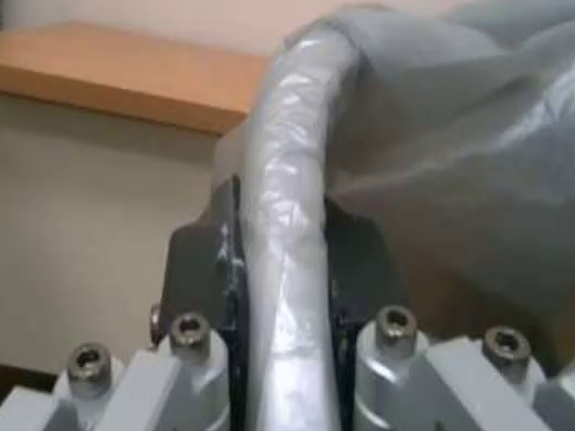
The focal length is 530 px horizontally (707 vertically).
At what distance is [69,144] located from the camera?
32.7cm

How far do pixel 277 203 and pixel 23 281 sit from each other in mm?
290

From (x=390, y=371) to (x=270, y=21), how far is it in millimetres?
584

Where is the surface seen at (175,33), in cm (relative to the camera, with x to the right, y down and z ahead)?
(-13.7, -16.9, 63.3)

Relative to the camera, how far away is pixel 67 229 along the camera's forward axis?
13.47 inches

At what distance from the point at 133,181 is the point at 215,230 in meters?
0.23

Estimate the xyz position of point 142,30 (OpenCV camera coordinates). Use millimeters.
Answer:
(-177, -171, 629)

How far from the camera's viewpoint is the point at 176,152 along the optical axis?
0.34 metres

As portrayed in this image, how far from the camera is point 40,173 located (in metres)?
0.33

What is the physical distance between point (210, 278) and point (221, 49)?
1.818 ft

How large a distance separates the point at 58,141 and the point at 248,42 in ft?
1.18

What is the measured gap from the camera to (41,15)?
1.993ft

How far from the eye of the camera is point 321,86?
5.47 inches

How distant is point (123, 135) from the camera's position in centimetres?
32.8

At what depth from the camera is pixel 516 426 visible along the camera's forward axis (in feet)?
0.25

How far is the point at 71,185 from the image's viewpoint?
33.5 centimetres

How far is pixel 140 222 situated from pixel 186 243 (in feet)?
0.77

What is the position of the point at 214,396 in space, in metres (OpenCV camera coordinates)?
(-0.013, 0.025, 0.097)
